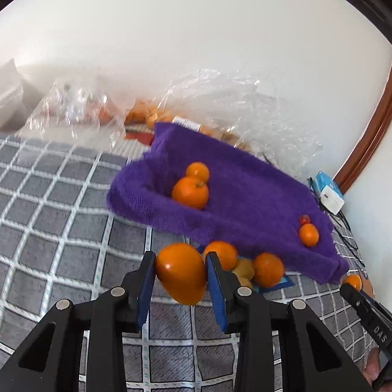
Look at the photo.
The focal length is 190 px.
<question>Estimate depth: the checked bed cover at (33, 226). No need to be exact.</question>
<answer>13 centimeters.</answer>
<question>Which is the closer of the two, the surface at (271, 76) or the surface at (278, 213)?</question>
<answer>The surface at (278, 213).</answer>
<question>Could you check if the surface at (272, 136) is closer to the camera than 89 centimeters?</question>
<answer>Yes.</answer>
